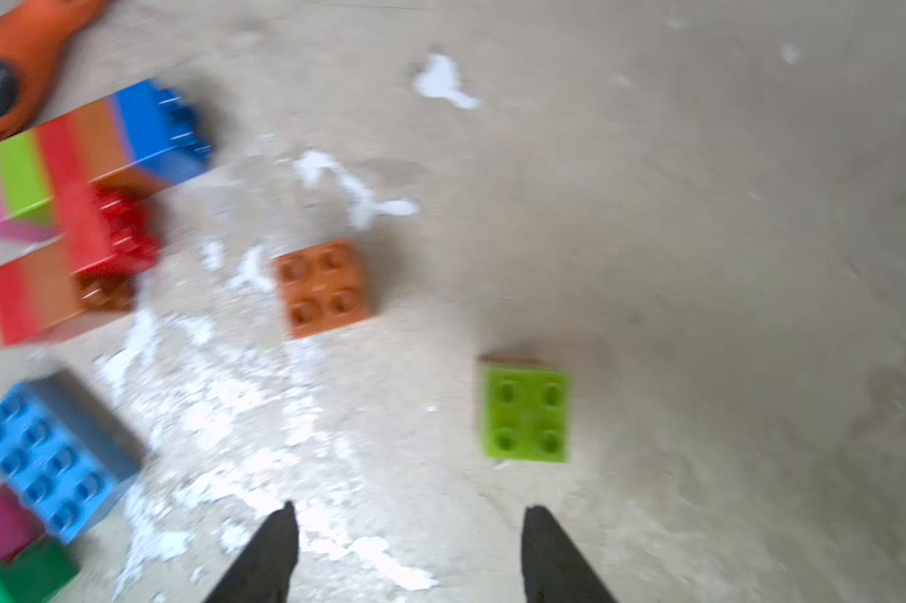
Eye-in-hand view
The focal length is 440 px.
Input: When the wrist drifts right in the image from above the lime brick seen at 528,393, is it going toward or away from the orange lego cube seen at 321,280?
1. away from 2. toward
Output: 1. away from
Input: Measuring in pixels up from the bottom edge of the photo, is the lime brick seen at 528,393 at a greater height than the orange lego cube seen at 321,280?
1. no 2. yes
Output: 1. no
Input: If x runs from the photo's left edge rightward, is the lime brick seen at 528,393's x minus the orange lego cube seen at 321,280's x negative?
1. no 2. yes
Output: 1. no
